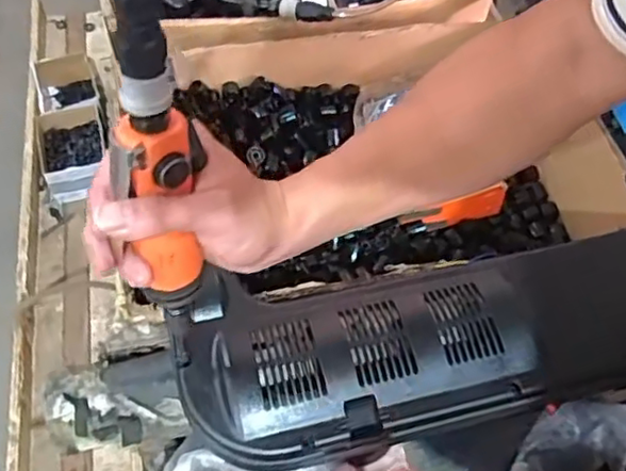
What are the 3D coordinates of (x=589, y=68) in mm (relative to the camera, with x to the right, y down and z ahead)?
(177, -107, 417)

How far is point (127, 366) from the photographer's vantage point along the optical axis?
554 mm

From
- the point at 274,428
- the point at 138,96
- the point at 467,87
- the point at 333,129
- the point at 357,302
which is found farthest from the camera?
the point at 333,129

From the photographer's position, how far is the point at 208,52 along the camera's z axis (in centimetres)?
74.0

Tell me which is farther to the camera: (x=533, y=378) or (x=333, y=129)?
(x=333, y=129)

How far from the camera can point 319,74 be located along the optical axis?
0.805 meters

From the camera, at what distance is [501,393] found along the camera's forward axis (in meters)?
0.518

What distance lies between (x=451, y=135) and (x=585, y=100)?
9.3cm

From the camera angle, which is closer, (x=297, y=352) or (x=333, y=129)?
(x=297, y=352)

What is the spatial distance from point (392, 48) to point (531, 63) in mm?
402

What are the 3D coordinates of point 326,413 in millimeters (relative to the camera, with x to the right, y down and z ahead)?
(9, 125, 493)

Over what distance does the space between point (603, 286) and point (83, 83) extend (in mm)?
885

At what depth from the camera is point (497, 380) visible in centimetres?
51.4

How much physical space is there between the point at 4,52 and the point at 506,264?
6.124ft

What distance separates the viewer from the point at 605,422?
79.4 centimetres

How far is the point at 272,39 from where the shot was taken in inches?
30.86

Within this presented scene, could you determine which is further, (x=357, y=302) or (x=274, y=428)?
(x=357, y=302)

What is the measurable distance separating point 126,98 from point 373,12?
0.536 metres

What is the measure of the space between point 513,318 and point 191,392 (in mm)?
261

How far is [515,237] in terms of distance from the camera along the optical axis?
78.5 centimetres

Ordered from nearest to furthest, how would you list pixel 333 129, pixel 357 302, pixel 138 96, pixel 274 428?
pixel 138 96 → pixel 274 428 → pixel 357 302 → pixel 333 129

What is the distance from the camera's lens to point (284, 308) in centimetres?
53.2

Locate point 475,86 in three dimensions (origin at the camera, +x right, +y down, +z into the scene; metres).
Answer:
(0.103, -0.095, 0.414)
